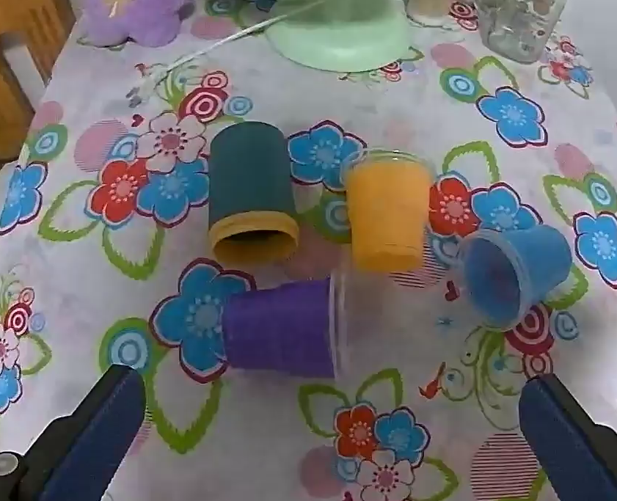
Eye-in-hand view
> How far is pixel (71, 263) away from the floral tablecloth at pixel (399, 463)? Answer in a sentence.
From pixel (71, 263) to the floral tablecloth at pixel (399, 463) it is 31 cm.
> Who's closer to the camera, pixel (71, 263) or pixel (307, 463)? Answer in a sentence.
Depth-wise, of pixel (71, 263) and pixel (307, 463), the nearer is pixel (307, 463).
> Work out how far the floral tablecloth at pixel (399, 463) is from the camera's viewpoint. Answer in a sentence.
The floral tablecloth at pixel (399, 463) lies at roughly 29 cm from the camera.
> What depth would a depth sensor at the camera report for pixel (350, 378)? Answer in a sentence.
The estimated depth of pixel (350, 378) from the camera is 32 cm.
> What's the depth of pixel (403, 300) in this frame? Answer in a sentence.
The camera's distance to pixel (403, 300) comes out to 35 cm.
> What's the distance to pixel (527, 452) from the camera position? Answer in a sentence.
The camera's distance to pixel (527, 452) comes out to 29 cm.
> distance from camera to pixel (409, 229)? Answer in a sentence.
The estimated depth of pixel (409, 229) from the camera is 32 cm.
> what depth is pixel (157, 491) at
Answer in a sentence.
Pixel (157, 491) lies at roughly 28 cm from the camera.
